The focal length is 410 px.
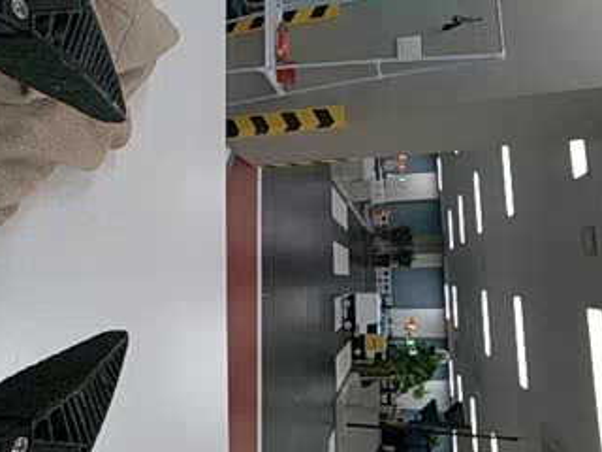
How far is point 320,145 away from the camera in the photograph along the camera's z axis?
2691 millimetres

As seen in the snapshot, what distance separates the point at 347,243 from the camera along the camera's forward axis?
8.62m

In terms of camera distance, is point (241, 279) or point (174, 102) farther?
point (241, 279)

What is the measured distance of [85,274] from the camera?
347 mm

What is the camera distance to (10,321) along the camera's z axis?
0.28 metres

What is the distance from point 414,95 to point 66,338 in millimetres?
2166

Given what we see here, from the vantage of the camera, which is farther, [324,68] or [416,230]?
[416,230]

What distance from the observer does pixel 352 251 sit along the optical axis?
9.26 meters

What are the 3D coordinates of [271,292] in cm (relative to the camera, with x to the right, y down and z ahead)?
(-25.2, 57.1, 350.1)

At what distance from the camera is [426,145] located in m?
2.70

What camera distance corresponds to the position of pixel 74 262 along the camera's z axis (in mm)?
335

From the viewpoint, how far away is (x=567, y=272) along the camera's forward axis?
4203mm

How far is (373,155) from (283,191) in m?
1.34

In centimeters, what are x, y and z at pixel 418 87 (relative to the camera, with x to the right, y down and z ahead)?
(62.4, -73.6, 218.1)

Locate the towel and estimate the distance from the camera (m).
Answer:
(17,151), 0.251 m

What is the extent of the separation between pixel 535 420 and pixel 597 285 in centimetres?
273.2

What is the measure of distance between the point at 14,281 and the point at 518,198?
652.0 centimetres

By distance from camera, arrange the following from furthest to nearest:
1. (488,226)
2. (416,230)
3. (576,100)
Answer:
1. (416,230)
2. (488,226)
3. (576,100)
